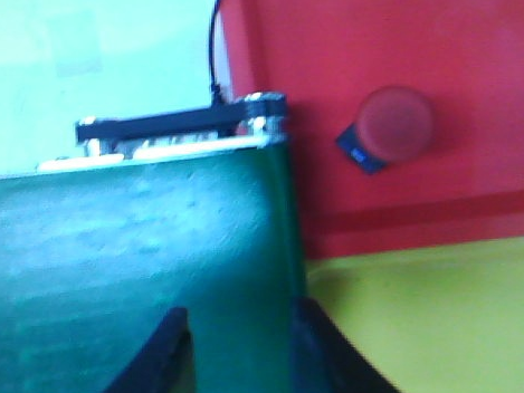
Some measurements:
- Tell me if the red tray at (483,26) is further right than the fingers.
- Yes
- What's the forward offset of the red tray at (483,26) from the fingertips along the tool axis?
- 25 cm
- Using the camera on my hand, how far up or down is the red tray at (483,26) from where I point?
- Up by 5 cm
